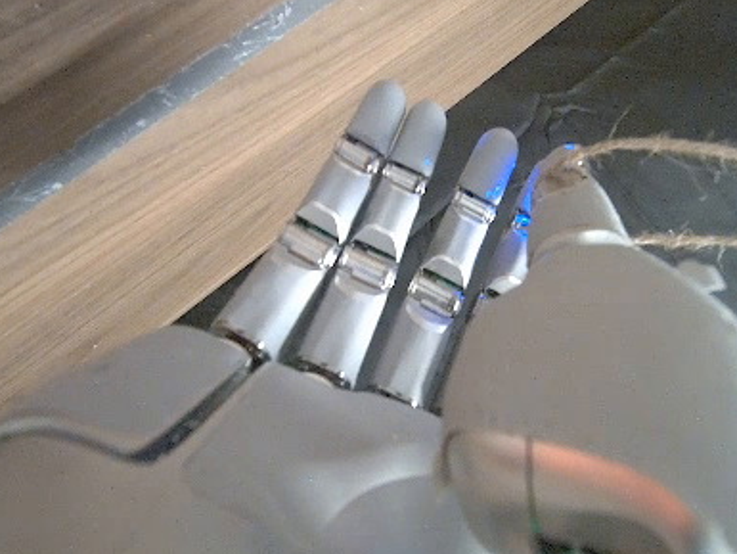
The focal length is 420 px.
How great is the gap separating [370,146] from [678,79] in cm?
59.0

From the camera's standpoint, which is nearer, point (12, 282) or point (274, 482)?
point (274, 482)

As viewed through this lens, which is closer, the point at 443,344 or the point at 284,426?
the point at 284,426

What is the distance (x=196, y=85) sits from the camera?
218 millimetres

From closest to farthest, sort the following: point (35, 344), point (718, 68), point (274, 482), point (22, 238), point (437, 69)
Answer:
point (274, 482) < point (22, 238) < point (35, 344) < point (437, 69) < point (718, 68)

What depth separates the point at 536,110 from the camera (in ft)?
1.62

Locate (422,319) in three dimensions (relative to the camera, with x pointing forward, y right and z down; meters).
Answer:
(0.116, 0.015, 0.011)

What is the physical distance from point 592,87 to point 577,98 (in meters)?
0.03

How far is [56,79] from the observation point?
6.79 inches

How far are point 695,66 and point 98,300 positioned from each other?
69.6cm

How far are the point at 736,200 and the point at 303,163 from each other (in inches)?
20.18

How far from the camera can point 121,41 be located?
0.18 meters

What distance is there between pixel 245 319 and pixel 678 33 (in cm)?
69.2

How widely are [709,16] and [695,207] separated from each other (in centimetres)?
26.6

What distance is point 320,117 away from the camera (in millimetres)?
319

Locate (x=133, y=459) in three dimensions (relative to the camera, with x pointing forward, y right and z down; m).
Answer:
(0.060, -0.031, 0.023)

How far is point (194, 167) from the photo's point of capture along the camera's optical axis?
0.27 metres

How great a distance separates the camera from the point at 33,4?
5.85 inches

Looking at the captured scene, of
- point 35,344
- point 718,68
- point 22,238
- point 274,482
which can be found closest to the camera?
point 274,482

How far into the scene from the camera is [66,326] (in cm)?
31.5

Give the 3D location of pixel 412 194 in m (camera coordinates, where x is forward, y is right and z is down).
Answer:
(0.123, 0.013, -0.022)

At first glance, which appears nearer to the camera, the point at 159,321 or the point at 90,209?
the point at 90,209

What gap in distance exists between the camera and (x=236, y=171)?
30.3 centimetres
